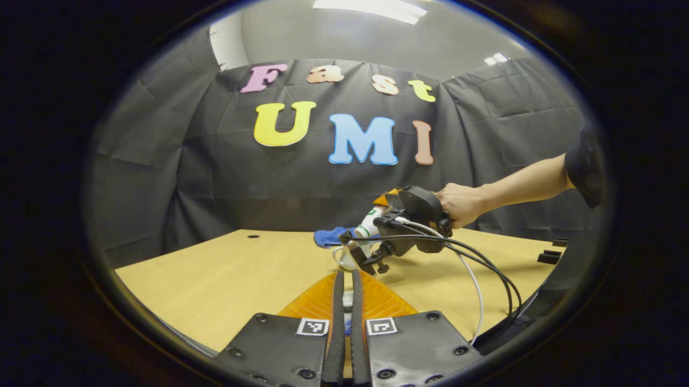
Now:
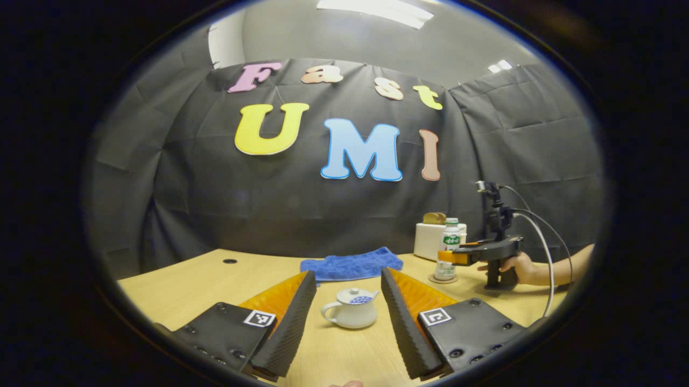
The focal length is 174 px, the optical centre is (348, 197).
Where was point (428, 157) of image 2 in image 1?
[421, 144]
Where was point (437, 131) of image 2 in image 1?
[430, 121]
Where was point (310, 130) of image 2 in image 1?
[318, 124]
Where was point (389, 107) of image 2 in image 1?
[385, 102]
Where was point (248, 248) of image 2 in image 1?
[267, 226]
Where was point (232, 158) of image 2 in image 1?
[253, 149]
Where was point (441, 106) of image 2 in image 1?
[434, 99]
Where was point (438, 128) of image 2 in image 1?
[432, 118]
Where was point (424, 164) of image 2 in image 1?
[418, 150]
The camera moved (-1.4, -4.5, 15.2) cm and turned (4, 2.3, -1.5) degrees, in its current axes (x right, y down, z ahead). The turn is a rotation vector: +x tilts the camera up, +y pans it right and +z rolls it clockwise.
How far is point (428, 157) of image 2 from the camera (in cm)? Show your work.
In image 1: (421, 144)
Lens distortion: too large to triangulate
Depth by eye ≈ 84.0 cm
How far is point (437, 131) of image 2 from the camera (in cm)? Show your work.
In image 1: (430, 121)
Lens distortion: too large to triangulate
Depth by eye ≈ 88.8 cm
